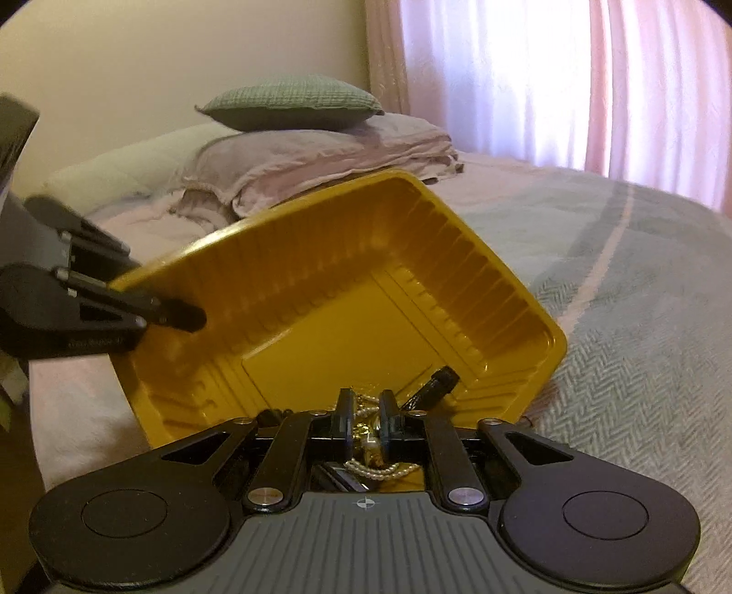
Input: What depth does the camera see the point at [250, 96] at?
1) 14.3 inches
2) 42.9 inches
3) 24.8 inches
Output: 3
Input: Work out how far the point at [148, 312] is from the camera's viewpoint.
1) 22.2 inches
2) 6.4 inches
3) 14.7 inches
4) 9.7 inches
Output: 2
Input: Estimate the camera's range to the point at [152, 250].
1) 16.3 inches
2) 23.3 inches
Output: 2
Input: Distance of the point at [181, 280] from the lens?
1) 4.1 inches
2) 7.8 inches
Output: 2
Input: What's the z-distance of the point at [275, 254] from the camera?
1) 5.0 inches
2) 9.5 inches
Output: 2
Input: Let me know the depth of the point at [257, 583].
1) 2.7 inches
2) 10.4 inches
3) 5.4 inches
4) 1.4 inches
Output: 4
